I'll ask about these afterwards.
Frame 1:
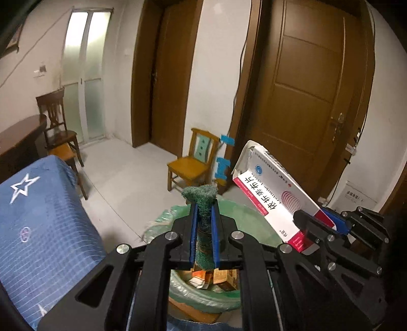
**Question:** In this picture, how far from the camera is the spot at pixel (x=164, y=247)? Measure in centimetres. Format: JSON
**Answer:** {"estimate_cm": 6}

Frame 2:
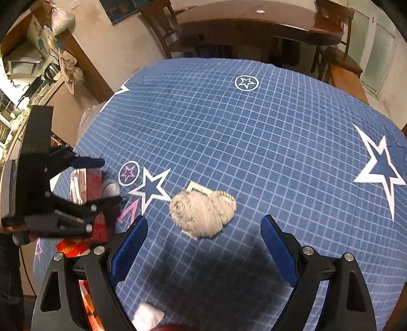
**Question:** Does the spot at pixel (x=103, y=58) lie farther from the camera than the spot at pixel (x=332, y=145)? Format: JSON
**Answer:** {"estimate": true}

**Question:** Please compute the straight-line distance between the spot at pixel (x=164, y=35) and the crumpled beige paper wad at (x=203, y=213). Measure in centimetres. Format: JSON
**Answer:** {"estimate_cm": 209}

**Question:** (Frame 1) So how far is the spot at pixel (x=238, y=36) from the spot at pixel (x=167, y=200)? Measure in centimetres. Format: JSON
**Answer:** {"estimate_cm": 162}

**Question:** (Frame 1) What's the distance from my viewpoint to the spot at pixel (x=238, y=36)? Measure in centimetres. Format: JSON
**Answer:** {"estimate_cm": 94}

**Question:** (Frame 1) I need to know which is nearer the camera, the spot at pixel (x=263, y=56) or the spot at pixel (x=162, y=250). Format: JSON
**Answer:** {"estimate": "spot at pixel (x=162, y=250)"}

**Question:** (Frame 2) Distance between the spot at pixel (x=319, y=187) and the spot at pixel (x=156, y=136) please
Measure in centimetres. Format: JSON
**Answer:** {"estimate_cm": 27}

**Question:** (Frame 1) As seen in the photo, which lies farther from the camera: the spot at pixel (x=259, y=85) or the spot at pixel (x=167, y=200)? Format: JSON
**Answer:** {"estimate": "spot at pixel (x=167, y=200)"}

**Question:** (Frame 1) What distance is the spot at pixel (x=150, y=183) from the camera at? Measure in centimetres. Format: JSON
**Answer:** {"estimate_cm": 159}

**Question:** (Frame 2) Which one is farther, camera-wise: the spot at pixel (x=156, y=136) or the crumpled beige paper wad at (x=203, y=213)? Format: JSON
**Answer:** {"estimate": "spot at pixel (x=156, y=136)"}

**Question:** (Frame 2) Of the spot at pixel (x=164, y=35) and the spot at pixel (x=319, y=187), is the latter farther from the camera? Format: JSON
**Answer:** {"estimate": false}

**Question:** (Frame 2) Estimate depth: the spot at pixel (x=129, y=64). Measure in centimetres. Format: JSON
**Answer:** {"estimate_cm": 139}

